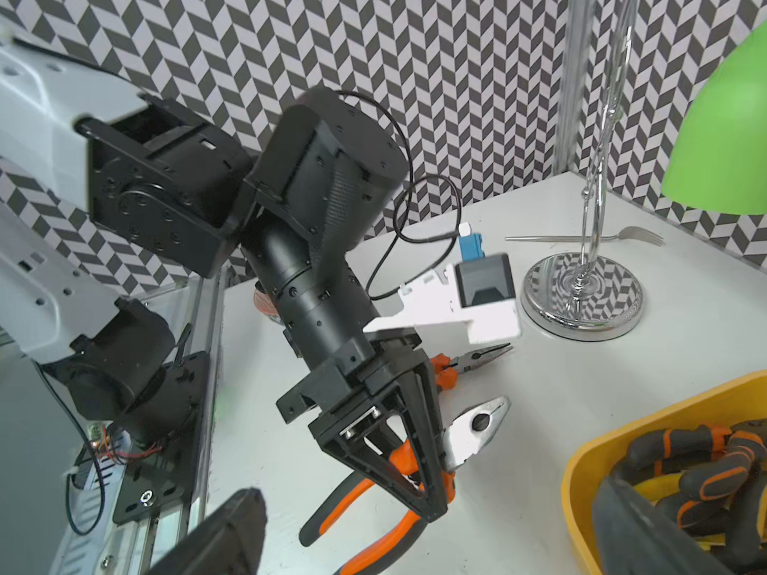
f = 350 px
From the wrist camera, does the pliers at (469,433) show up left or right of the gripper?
right

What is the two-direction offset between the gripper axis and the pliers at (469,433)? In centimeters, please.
right: 3.6 and down: 6.8

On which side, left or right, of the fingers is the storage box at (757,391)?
right

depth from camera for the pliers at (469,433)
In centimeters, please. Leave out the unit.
19.9

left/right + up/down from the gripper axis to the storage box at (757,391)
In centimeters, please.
right: 29.1 and down: 11.1

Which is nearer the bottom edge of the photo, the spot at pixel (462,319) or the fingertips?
the fingertips

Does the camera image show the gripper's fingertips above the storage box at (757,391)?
no

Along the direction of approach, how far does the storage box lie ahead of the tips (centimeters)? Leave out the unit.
16.6

